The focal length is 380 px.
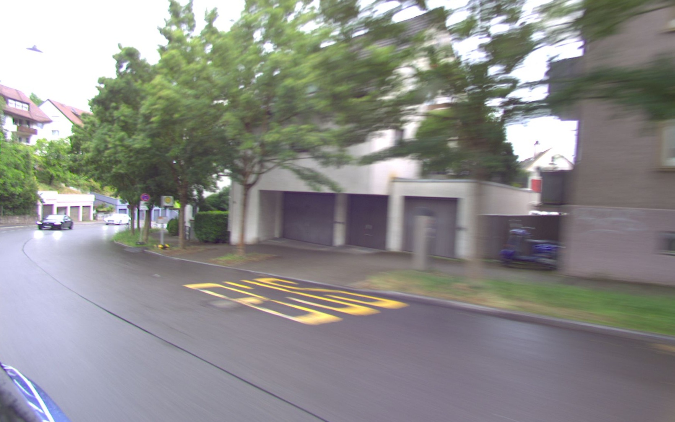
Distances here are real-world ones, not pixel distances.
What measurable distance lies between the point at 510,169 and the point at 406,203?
184 inches

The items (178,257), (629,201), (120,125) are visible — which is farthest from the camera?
(178,257)

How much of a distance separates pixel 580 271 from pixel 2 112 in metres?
66.3

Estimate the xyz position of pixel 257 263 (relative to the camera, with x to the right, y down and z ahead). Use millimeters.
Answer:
(-2767, 1787, 13334)

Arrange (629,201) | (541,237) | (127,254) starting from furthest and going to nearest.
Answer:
(127,254), (541,237), (629,201)

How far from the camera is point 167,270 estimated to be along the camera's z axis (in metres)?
12.0

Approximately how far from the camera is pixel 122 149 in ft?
47.1

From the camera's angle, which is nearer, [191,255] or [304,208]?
[191,255]

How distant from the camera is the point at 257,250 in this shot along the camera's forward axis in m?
17.6

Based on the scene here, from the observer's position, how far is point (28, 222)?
146 feet

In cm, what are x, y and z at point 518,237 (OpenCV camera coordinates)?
(563, 80, 1178)

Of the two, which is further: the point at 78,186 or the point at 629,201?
the point at 78,186

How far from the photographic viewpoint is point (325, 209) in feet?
59.2

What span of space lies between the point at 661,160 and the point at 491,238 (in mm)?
4913

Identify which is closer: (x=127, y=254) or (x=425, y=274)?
(x=425, y=274)

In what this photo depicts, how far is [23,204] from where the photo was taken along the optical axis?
42378 mm

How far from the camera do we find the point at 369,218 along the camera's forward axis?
16176 mm

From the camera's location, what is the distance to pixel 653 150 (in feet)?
28.0

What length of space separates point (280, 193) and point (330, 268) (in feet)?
22.3

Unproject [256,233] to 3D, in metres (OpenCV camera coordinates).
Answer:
(-4.10, 1.14, 19.43)

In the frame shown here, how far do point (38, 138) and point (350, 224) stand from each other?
6913 cm

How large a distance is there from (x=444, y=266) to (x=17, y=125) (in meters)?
76.1

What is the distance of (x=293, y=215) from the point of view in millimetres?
19710
